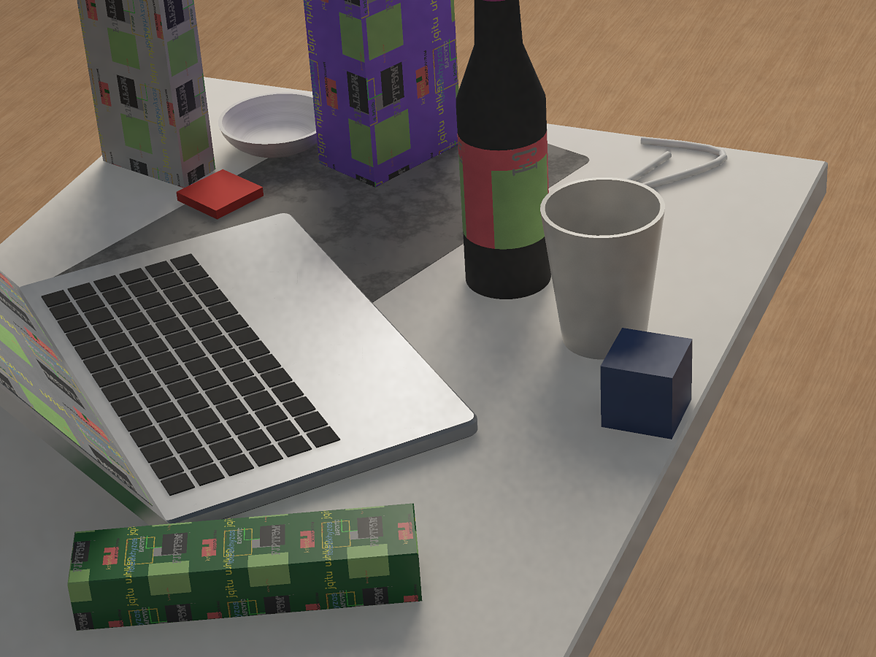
The range from the camera to the tile near (220,193) is 1.52 m.
The estimated depth of the box near (244,566) from the camera is 1.10 m.
Out of the bowl near (271,124) and the cup near (602,266), the one further from the camera is the bowl.
In camera coordinates, the point at (329,32) has a depth of 1.49 m.
The point at (689,306) and the box near (244,566) sit about 0.41 m from each other.
Between the bowl near (271,124) and the tile near (220,193), the distance is 0.12 m.
